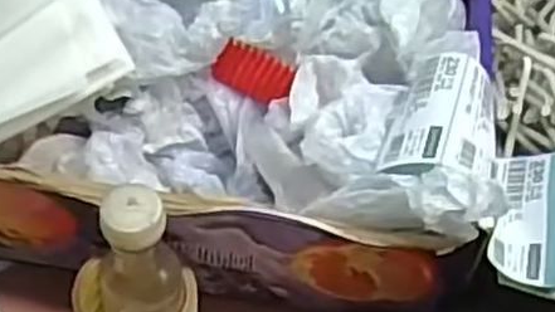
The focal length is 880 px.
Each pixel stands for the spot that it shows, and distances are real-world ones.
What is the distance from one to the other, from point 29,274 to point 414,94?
1.147 feet

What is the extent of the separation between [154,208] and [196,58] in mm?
150

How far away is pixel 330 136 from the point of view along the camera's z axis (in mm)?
604

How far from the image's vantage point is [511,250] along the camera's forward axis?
0.66m

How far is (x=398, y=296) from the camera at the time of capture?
65.6 centimetres

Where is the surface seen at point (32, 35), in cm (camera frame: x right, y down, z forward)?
(-17.7, -8.7, 62.7)

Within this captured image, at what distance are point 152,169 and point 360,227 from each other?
0.566ft

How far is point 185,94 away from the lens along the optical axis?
27.12 inches

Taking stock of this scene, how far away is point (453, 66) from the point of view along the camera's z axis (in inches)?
24.70

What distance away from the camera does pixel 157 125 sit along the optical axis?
0.67 metres

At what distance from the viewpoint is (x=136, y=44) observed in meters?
0.64

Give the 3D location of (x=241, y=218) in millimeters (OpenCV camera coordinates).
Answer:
(-26, 43, 610)

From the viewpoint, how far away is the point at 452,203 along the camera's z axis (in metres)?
0.56

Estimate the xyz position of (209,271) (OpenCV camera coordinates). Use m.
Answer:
(-0.053, 0.089, 0.678)

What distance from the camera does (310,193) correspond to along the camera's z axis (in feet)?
2.07
